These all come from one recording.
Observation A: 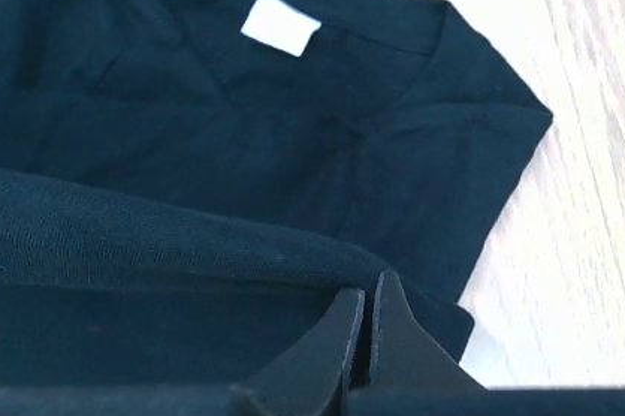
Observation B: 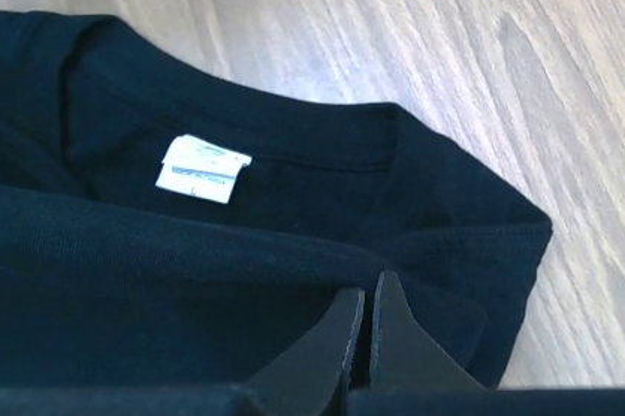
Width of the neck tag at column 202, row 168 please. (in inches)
About 0.9 inches, judging by the image.

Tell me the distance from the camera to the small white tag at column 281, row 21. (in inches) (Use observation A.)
11.6 inches from the camera.

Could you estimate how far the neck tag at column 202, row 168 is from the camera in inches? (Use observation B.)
Looks like 9.5 inches.

